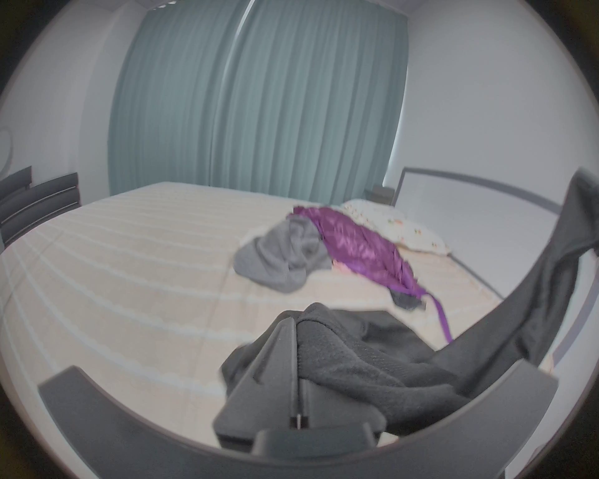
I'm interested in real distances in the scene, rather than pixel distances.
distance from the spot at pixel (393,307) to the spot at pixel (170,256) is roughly 20.8 inches
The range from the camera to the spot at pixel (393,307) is 12.4 inches.
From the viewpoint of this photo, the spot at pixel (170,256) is 12.6 inches away.
